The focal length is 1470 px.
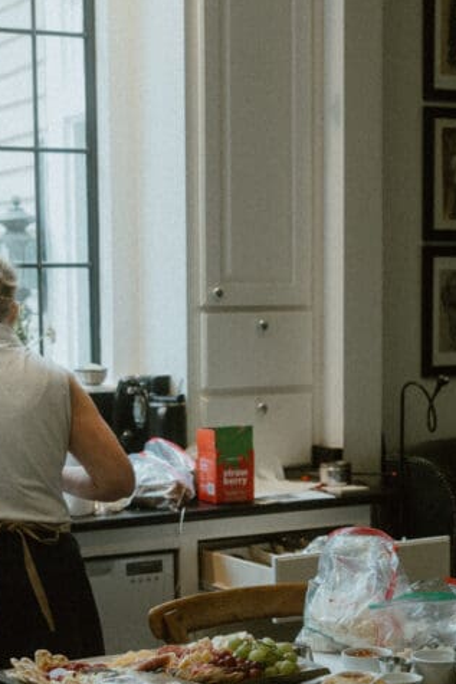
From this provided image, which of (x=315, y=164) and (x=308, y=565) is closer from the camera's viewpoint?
(x=308, y=565)

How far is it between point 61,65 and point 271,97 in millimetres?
679

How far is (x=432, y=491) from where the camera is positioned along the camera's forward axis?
14.1 ft

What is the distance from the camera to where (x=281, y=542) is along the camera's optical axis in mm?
3979

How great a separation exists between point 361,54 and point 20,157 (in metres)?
1.07

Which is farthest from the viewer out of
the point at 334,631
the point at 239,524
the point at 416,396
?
the point at 416,396

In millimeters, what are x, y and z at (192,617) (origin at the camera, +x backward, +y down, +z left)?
(-2879, 542, 71)

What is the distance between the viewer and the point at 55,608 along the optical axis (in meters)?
3.21

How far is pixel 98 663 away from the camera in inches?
95.1

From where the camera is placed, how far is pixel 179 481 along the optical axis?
3890 mm

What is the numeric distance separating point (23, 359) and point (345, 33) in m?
1.71

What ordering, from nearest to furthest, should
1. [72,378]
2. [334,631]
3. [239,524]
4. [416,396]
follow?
[334,631], [72,378], [239,524], [416,396]

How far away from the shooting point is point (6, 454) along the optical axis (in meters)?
3.17

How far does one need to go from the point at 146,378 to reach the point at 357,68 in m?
1.11

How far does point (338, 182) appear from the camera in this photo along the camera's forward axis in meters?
4.45

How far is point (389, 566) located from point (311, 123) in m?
2.04

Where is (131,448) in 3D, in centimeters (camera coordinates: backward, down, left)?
(-437, 32, 29)

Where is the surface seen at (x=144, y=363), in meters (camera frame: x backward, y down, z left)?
(-4.60, 0.07, 0.26)

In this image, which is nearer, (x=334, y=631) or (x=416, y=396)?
(x=334, y=631)

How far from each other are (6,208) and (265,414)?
100cm

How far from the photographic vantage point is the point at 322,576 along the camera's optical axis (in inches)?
109

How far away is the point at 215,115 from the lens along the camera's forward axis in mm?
4347

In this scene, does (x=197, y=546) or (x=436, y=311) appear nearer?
(x=197, y=546)
